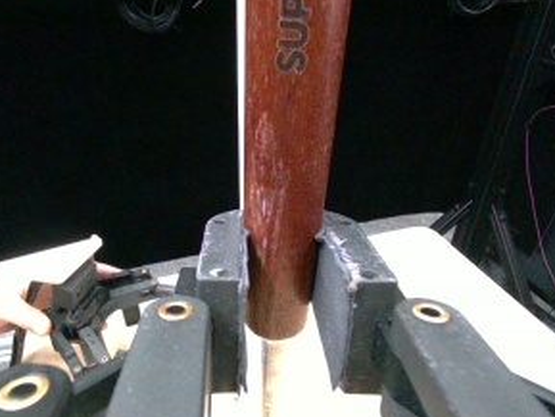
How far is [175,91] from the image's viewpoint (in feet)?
2.718

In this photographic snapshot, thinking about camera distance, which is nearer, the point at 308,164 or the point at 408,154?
the point at 308,164

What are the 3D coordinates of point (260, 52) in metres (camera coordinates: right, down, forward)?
(-0.003, -0.027, 0.073)

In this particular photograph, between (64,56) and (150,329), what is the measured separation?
0.824 m

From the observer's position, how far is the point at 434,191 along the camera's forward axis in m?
1.278

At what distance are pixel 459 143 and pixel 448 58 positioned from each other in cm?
25.6

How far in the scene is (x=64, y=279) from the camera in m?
0.344

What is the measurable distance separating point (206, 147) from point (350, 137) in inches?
15.04

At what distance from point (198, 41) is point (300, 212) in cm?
79.3

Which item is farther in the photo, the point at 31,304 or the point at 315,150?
the point at 31,304

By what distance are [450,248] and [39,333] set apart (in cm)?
54.0

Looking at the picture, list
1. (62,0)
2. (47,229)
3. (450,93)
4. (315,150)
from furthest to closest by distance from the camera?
(450,93) → (47,229) → (62,0) → (315,150)

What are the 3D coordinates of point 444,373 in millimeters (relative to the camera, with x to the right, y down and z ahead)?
(22, 22, 58)

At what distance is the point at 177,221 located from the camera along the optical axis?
0.996 metres

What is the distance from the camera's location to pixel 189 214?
989mm

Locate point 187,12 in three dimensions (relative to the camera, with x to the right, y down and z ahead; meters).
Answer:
(-0.168, -0.364, 0.763)

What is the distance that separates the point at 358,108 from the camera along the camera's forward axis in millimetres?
1046

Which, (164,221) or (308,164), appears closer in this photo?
(308,164)

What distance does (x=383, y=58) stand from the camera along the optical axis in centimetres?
100.0

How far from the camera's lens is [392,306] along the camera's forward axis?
0.076 meters

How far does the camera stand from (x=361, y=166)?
114.4cm

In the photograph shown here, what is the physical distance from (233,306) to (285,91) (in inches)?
1.55

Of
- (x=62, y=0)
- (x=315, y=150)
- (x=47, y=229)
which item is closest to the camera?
(x=315, y=150)
